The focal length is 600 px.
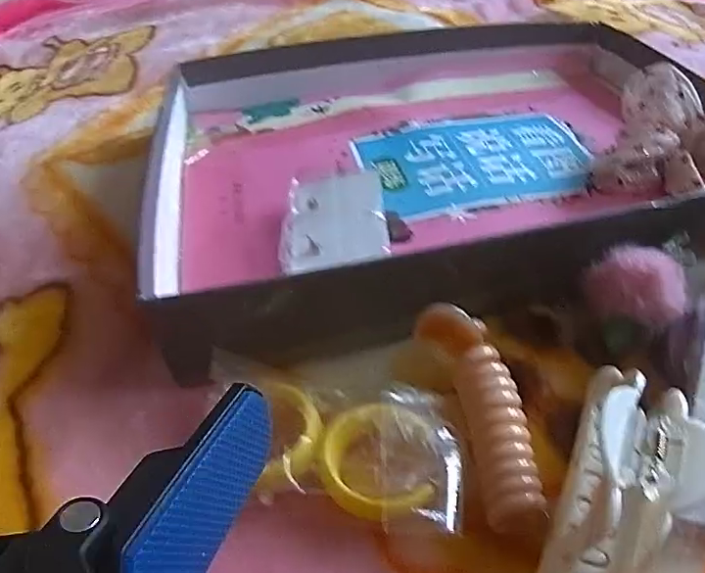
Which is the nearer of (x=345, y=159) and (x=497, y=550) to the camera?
(x=497, y=550)

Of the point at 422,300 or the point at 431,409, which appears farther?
the point at 422,300

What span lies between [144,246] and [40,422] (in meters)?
0.07

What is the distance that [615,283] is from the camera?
0.631 feet

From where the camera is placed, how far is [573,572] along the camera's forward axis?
0.455 feet

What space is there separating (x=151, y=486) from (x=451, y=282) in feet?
0.45

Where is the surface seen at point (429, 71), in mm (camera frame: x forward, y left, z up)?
(385, -48, 144)

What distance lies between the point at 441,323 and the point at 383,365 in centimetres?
3.1

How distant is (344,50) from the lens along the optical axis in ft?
1.22

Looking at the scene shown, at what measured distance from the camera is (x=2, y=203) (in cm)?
31.5

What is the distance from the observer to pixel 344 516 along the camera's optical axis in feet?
0.56

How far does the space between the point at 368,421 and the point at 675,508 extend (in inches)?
3.61

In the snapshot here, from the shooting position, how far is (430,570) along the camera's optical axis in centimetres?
15.5

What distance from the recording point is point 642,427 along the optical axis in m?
0.14

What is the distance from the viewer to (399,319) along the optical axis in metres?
0.21

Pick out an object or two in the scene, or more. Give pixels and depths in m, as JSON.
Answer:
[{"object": "small packet", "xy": [333, 219], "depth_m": 0.254}, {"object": "pink pom-pom", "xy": [621, 285], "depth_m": 0.191}, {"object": "dark shallow box", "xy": [409, 277], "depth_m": 0.196}, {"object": "orange spiral clip", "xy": [496, 438], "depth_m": 0.168}, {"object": "dotted bow", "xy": [664, 135], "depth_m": 0.259}]

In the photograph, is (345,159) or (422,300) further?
(345,159)

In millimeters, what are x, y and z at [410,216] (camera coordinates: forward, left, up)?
(271, -26, 31)
